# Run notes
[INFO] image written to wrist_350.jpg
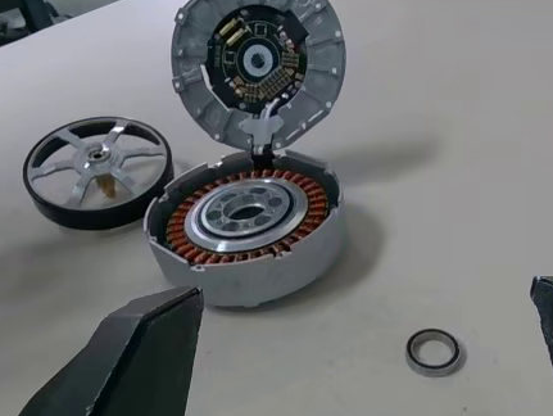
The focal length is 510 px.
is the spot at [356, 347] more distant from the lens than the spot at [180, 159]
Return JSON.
{"result": false}
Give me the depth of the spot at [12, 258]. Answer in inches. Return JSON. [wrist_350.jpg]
{"result_in": 11.1}
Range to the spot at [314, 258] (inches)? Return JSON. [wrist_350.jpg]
{"result_in": 8.4}
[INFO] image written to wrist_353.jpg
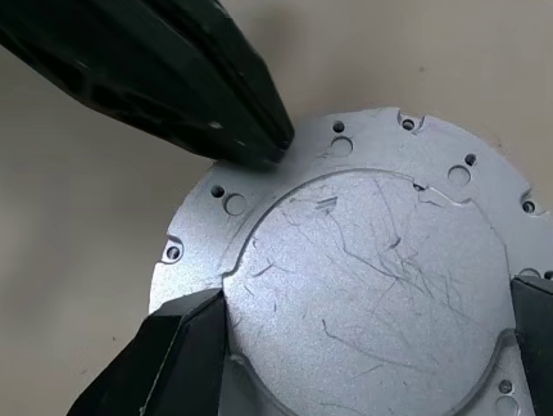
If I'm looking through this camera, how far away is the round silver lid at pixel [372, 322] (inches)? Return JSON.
{"result_in": 3.7}
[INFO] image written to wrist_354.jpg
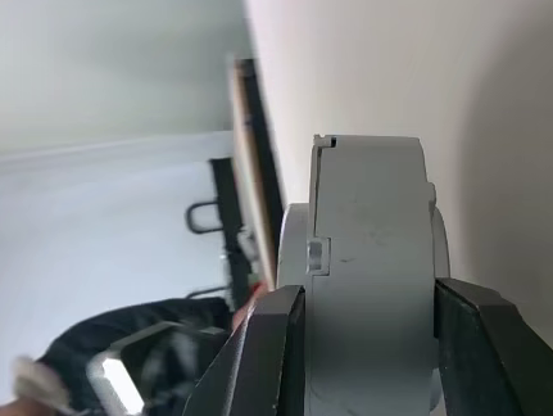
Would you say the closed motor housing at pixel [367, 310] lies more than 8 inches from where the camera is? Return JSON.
{"result": false}
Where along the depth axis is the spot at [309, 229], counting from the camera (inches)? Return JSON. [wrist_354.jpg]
{"result_in": 3.9}
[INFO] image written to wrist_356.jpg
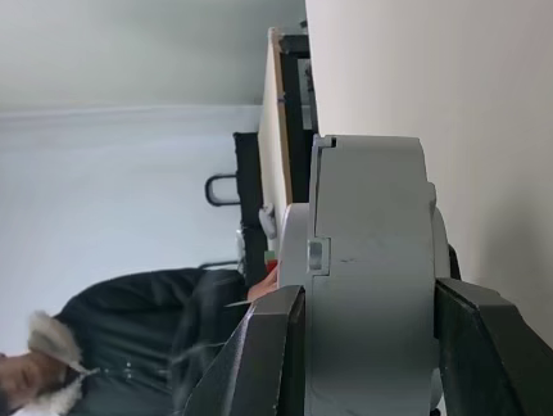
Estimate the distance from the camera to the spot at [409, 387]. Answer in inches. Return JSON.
{"result_in": 3.7}
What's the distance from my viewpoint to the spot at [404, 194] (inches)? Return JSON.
{"result_in": 4.0}
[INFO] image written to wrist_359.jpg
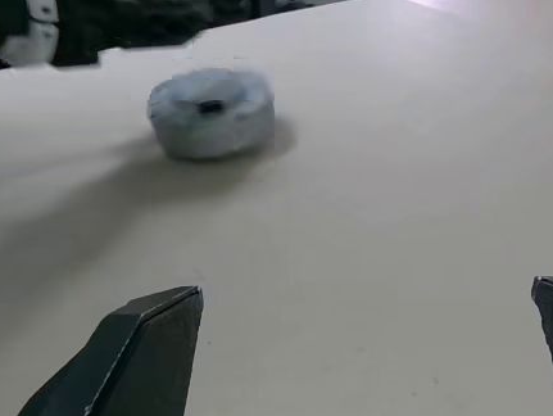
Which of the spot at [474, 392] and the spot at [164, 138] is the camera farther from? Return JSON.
{"result": "spot at [164, 138]"}
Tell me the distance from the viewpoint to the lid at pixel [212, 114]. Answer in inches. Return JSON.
{"result_in": 14.5}
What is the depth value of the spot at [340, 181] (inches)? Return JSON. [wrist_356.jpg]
{"result_in": 4.1}
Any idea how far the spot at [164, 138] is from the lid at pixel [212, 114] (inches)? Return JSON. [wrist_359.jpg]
{"result_in": 1.5}
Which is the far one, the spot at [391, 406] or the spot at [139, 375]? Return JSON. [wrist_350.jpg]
{"result": "spot at [391, 406]"}
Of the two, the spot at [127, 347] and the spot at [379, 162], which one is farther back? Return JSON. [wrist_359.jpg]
{"result": "spot at [379, 162]"}
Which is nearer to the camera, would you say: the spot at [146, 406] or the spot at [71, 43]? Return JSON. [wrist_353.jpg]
{"result": "spot at [146, 406]"}
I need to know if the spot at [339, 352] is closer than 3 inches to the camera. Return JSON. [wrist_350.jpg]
{"result": false}
